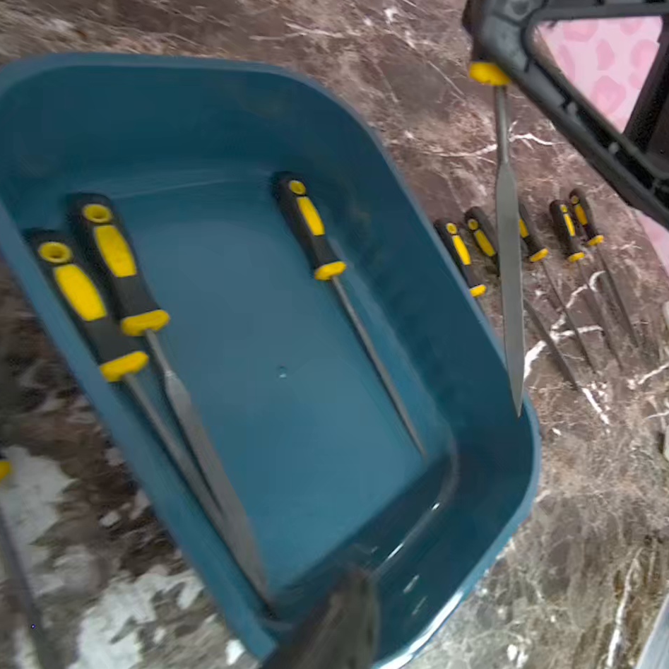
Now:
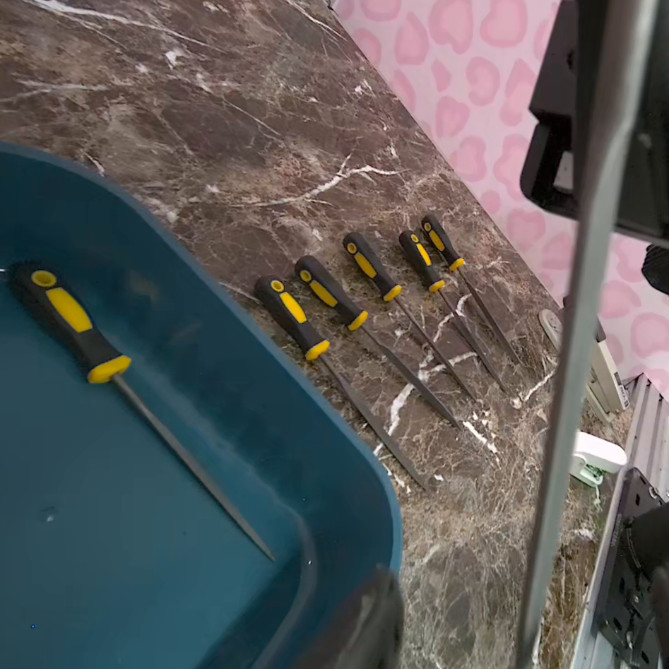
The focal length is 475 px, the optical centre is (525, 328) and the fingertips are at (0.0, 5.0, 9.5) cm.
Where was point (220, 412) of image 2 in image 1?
[400, 326]
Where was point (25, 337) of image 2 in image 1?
[277, 231]
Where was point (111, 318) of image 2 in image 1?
[336, 229]
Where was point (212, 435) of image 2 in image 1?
[394, 343]
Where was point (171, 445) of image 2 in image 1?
[364, 343]
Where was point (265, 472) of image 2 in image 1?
[428, 385]
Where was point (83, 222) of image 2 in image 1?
[333, 146]
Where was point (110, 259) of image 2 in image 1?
[342, 180]
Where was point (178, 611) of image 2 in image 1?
[357, 474]
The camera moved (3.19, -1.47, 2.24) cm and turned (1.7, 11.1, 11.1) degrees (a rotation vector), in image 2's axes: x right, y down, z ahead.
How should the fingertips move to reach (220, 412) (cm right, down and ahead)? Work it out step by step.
Same point in image 1: (400, 326)
Lens distortion: small
Corrected for the turn = (400, 326) rotated by (-1.7, -11.1, -11.1) degrees = (299, 376)
Parallax in x = 299 - 220 = 79 px
Pixels from centre = 299 - 525 = -226 px
Depth = (focal length * move right - pixels from centre * move ahead) / parallax = (475 * 3.19 - (-226) * 2.24) / 79 = (1515.25 - (-506.24)) / 79 = 2021.49 / 79 = 25.6 cm
Right of the camera: about -16.4 cm
Down from the camera: about 4.3 cm
From the fingertips = (right, down, depth) - fingertips = (-16.4, 4.3, 25.6) - (0.0, 5.0, 9.5) = (-16.4, -0.7, 16.1) cm
Between the fingers? no
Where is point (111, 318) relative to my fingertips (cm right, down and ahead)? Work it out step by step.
Same point in image 1: (336, 229)
Lens distortion: small
Corrected for the turn = (336, 229) rotated by (-1.7, -11.1, -11.1) degrees = (204, 285)
Parallax in x = 204 - 111 = 93 px
Pixels from centre = 204 - 525 = -321 px
Depth = (focal length * move right - pixels from centre * move ahead) / parallax = (475 * 3.19 - (-321) * 2.24) / 93 = (1515.25 - (-719.04)) / 93 = 2234.29 / 93 = 24.0 cm
Right of the camera = (x - centre x) * depth / focal length = (111 - 525) * 24.0 / 475 = -20.9 cm
Down from the camera = (y - centre y) * depth / focal length = (318 - 328) * 24.0 / 475 = -0.5 cm
From the fingertips = (right, down, depth) - fingertips = (-20.9, -0.5, 24.0) - (0.0, 5.0, 9.5) = (-20.9, -5.5, 14.5) cm
Between the fingers? no
